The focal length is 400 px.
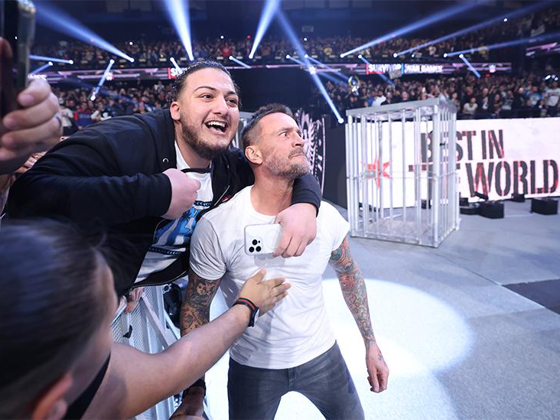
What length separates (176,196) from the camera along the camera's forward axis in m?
1.26

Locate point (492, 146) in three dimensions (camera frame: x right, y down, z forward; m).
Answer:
(5.47, -1.64, 10.36)

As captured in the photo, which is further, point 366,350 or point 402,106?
point 402,106

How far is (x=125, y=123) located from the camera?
1659 millimetres

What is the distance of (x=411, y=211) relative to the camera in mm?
9728

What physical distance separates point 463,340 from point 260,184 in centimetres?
279

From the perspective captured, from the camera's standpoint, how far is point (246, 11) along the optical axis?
22.9 metres

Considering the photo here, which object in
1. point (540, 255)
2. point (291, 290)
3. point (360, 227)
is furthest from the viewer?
point (360, 227)

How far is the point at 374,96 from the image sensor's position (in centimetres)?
1792

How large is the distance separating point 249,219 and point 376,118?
5831 mm

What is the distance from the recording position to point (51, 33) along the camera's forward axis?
20.9m

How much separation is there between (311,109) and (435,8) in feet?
50.5

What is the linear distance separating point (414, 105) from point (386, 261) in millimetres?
2506

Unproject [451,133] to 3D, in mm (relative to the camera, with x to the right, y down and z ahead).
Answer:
(3232, -1443, 7548)

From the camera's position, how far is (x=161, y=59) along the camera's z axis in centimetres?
1936

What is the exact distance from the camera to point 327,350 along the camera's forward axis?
1.95m

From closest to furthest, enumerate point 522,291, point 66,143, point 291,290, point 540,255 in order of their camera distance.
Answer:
1. point 66,143
2. point 291,290
3. point 522,291
4. point 540,255

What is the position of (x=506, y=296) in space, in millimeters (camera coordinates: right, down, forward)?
(2623, 1000, 4652)

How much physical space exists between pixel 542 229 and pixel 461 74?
1640 centimetres

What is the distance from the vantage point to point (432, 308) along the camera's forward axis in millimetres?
4397

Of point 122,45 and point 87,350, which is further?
point 122,45

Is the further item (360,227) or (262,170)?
(360,227)

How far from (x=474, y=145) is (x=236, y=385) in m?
10.1
